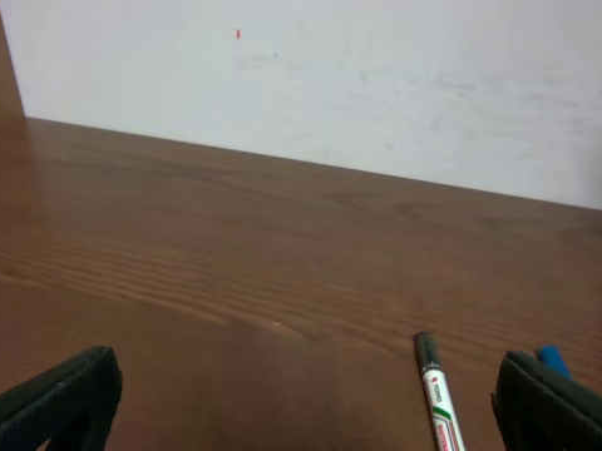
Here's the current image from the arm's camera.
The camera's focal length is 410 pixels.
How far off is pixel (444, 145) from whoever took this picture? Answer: Around 0.587 meters
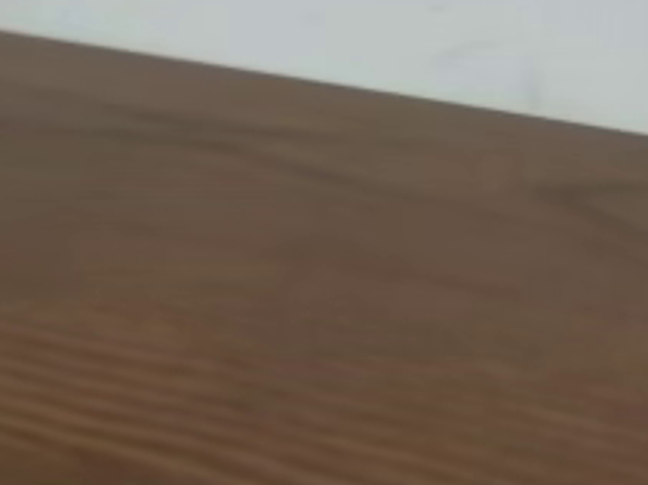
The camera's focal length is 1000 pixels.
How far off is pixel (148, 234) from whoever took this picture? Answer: Around 0.489 meters
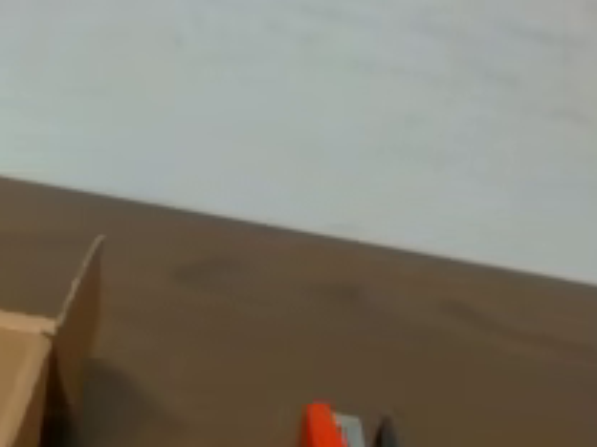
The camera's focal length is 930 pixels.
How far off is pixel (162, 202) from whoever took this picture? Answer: Around 0.618 meters
